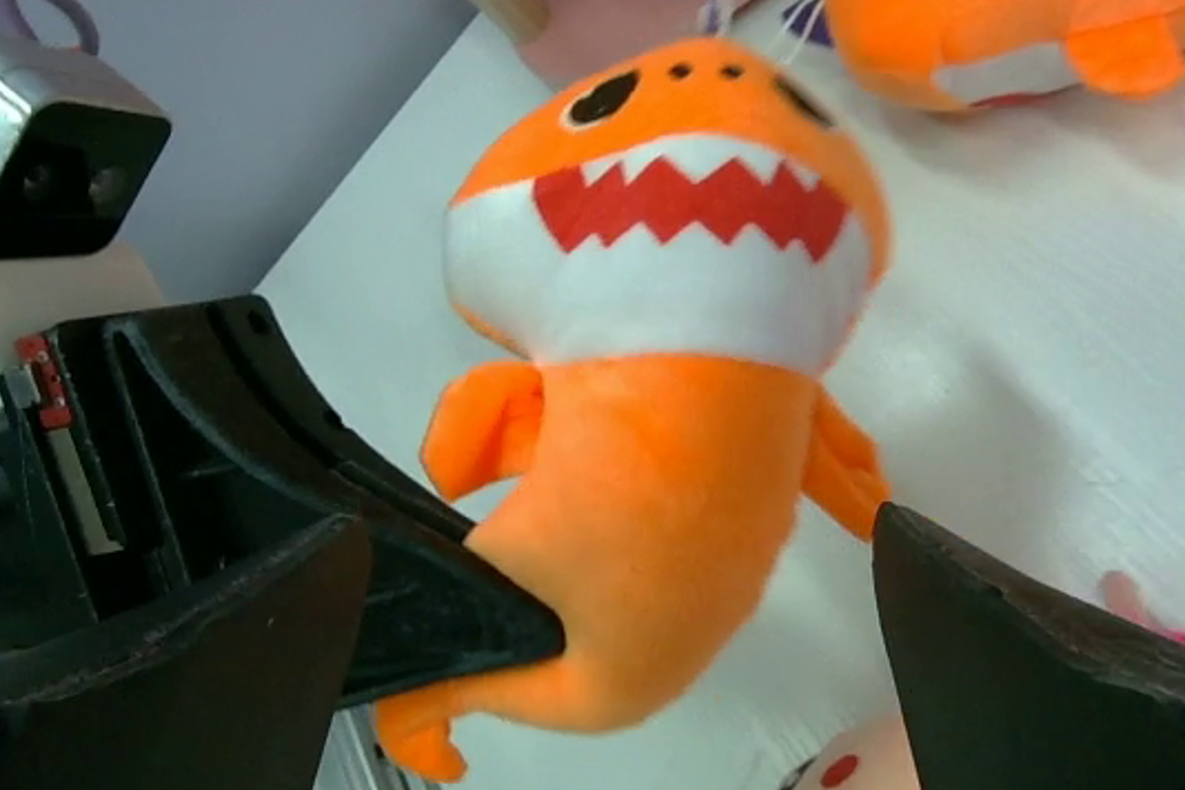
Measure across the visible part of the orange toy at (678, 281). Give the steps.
Real size ≈ 16.7 cm
Endpoints: (614, 729), (713, 39)
Size in the image = √((713 - 614)² + (729 - 39)²) = 697 px
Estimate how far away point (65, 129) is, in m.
0.183
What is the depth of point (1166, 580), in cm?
31.1
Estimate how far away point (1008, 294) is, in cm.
37.2
